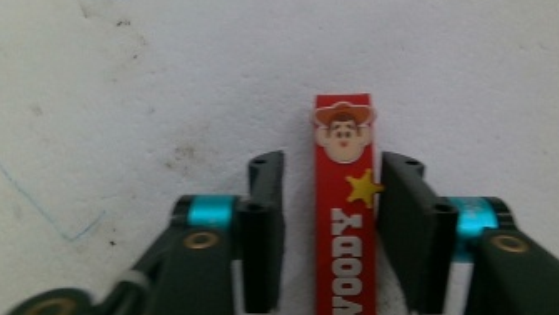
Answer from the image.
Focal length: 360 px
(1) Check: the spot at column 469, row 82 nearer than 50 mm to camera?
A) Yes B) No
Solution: B
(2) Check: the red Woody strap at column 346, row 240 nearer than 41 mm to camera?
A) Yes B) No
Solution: B
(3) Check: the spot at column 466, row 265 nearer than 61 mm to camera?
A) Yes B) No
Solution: B
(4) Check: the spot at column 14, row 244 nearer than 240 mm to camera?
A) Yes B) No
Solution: A
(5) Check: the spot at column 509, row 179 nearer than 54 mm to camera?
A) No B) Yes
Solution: A
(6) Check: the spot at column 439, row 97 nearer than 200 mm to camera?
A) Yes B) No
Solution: A
